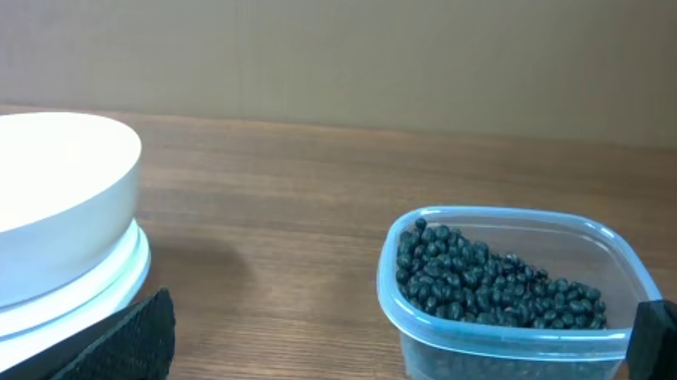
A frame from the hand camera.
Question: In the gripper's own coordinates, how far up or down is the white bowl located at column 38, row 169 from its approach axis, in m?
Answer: 0.098 down

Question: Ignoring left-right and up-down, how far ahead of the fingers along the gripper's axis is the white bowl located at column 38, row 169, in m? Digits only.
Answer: 0.250

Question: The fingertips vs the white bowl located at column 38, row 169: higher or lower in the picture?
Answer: lower

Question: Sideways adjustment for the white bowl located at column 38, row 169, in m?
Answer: 0.285 to the left

